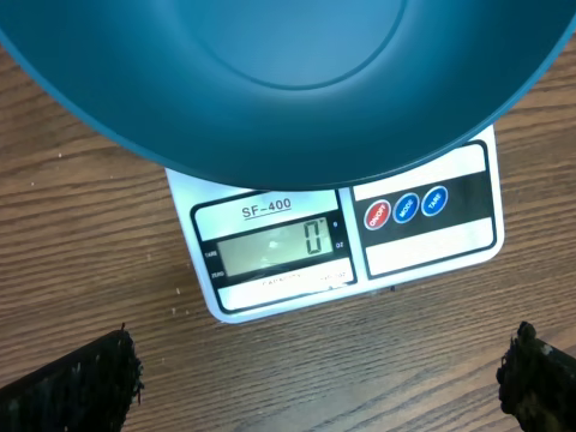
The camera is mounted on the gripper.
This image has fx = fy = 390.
[INFO] nearest to gripper (the white scale @ (294,250) | the blue bowl @ (283,95)): the white scale
